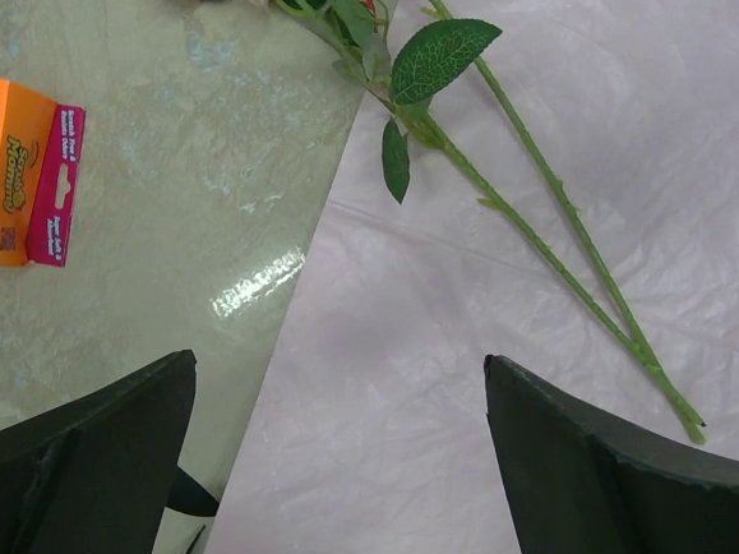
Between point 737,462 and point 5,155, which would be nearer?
point 737,462

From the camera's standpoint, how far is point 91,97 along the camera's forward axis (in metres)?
0.304

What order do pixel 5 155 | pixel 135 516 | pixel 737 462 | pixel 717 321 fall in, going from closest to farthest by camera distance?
pixel 737 462 → pixel 135 516 → pixel 5 155 → pixel 717 321

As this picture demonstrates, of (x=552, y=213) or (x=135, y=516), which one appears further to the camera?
(x=552, y=213)

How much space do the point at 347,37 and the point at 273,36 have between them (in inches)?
2.54

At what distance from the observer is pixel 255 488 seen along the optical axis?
12.13 inches

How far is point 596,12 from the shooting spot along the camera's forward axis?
29.1 centimetres

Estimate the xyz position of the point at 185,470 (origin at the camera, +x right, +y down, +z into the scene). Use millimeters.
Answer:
(-117, 123, 313)

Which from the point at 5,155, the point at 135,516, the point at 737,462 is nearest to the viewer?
the point at 737,462

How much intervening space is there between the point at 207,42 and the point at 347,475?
0.913 ft

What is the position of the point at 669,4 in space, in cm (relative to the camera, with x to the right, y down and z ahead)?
(17.5, -15.9, 28.9)

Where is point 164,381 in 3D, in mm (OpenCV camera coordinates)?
(-51, 26, 123)

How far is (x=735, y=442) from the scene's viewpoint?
0.988 ft

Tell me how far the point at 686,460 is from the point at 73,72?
36.1 cm

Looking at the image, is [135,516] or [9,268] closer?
[135,516]

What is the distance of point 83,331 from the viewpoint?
12.25 inches

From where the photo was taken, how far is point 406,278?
30.0 centimetres

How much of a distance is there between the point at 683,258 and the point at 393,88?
7.96 inches

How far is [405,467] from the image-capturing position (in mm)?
303

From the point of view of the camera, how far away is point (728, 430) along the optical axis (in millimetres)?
301

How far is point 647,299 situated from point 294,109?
0.241m

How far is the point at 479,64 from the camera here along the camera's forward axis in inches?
11.40

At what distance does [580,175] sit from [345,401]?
0.640 feet
